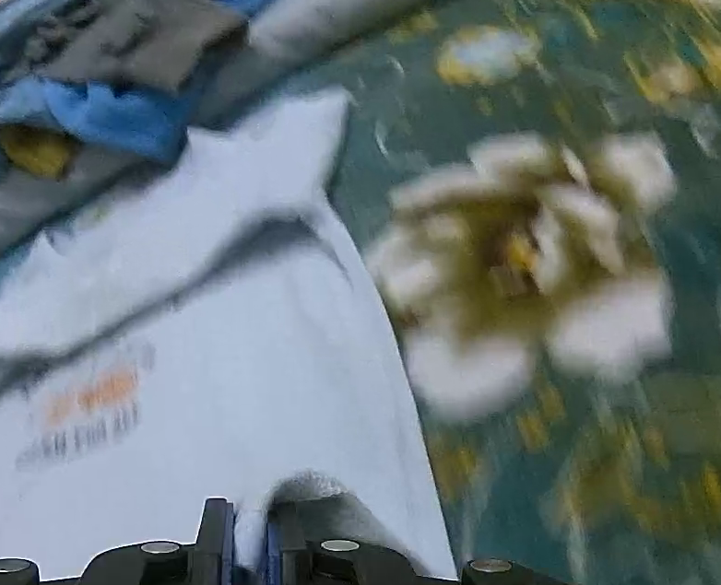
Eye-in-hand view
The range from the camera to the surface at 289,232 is 0.381 m.
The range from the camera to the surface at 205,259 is 0.381 m.
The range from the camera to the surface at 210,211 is 0.416 m.
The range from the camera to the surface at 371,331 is 0.293 m.
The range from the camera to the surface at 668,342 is 0.225 m.
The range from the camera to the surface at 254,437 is 0.281 m.
